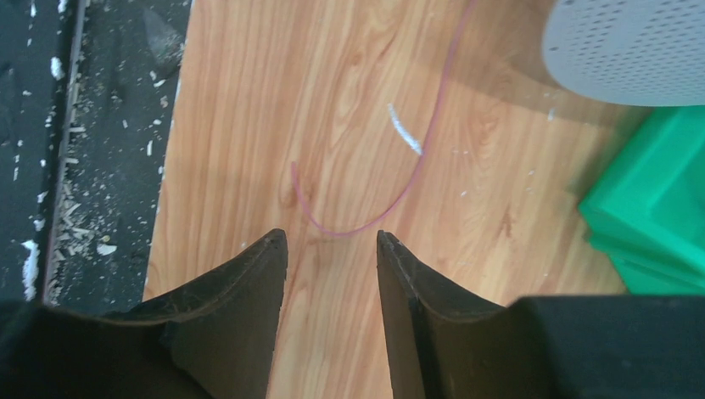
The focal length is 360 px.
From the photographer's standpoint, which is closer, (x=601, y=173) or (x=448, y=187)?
(x=448, y=187)

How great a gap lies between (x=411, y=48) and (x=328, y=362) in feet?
0.58

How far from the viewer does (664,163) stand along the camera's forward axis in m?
0.22

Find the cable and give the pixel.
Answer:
(360, 229)

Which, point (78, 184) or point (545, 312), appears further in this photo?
point (78, 184)

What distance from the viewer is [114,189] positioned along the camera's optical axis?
16.1cm

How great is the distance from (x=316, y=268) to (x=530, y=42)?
178 millimetres

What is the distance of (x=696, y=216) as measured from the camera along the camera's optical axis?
322 mm

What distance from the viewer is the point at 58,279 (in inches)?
6.23

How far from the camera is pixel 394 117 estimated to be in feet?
0.62

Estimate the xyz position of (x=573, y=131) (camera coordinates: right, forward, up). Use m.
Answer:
(0.147, 0.243, 0.046)

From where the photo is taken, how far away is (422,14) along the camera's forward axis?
181 millimetres

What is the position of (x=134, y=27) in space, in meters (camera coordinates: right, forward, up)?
(-0.089, 0.145, 0.070)

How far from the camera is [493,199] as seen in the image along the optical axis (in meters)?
0.23

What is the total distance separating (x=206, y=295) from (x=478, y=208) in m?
0.18

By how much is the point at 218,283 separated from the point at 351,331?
13.7 centimetres

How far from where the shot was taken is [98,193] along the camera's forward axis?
15.9 cm

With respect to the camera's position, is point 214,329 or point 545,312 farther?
point 214,329
